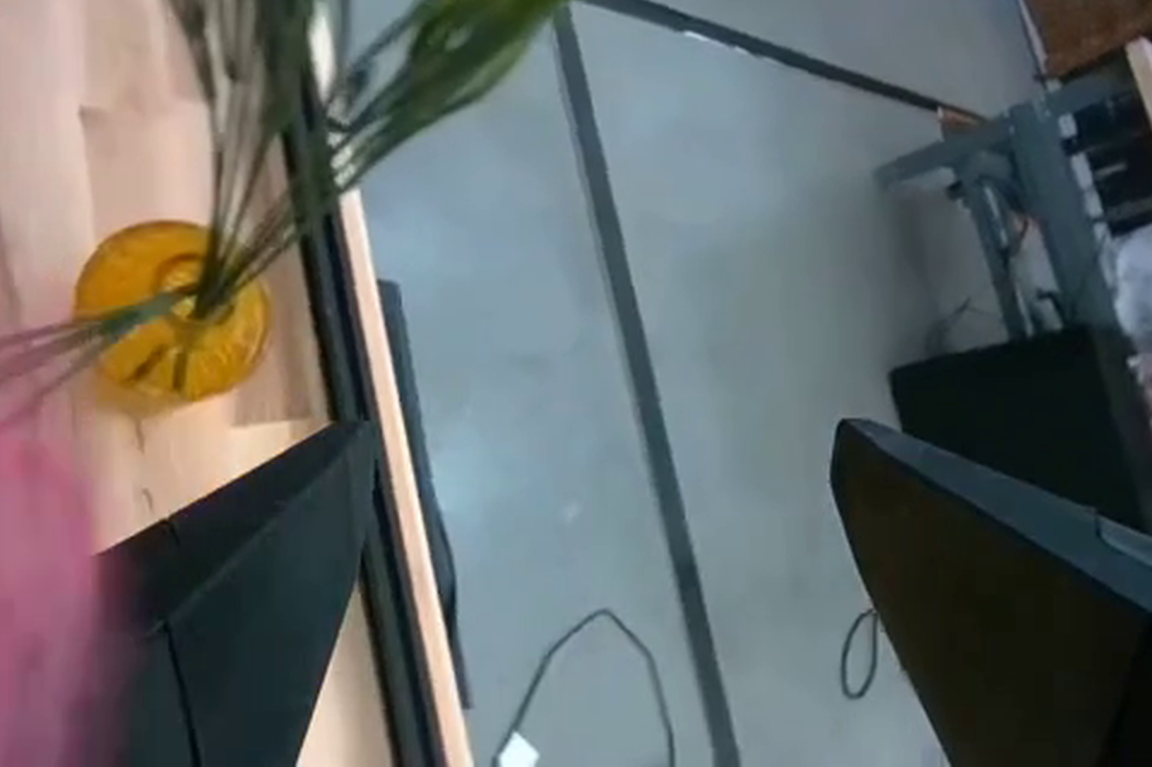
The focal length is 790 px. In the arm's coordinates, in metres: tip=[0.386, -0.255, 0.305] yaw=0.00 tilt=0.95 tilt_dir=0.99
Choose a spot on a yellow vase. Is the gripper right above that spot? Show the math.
Yellow vase: pixel (145, 263)
Where the gripper would land: (141, 588)
Gap right in the picture ≈ -0.036 m
Gap up in the picture ≈ 0.109 m
Picture right, in the arm's axes = (cos(yaw), sin(yaw)) = (cos(0.00), sin(0.00)) = (1.000, 0.000)
Picture up, in the arm's axes = (-sin(yaw), cos(yaw)) = (0.000, 1.000)
Move = gap right * picture right + gap up * picture up = -0.036 * (1.000, 0.000) + 0.109 * (0.000, 1.000) = (-0.036, 0.109) m
Goal = tip + move = (0.386, -0.255) + (-0.036, 0.109) = (0.350, -0.146) m
Length of the move = sqrt((-0.036)^2 + 0.109^2) = 0.115 m
Lined up (within 0.02 m)? 0.115 >= 0.02, so no
